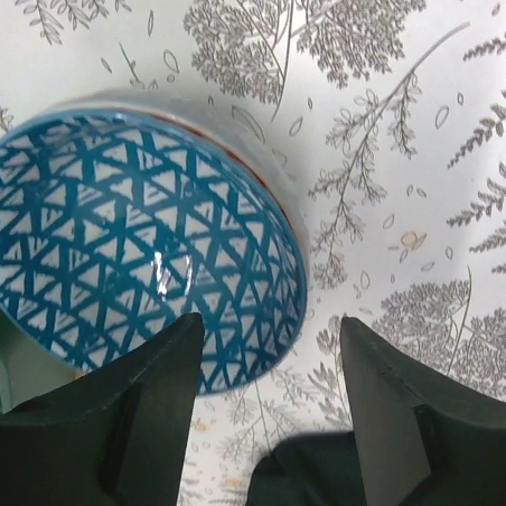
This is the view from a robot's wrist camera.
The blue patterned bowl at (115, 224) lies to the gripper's left.
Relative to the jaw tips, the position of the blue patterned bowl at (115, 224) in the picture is higher.
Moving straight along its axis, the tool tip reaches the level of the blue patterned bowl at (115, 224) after 2.2 in.
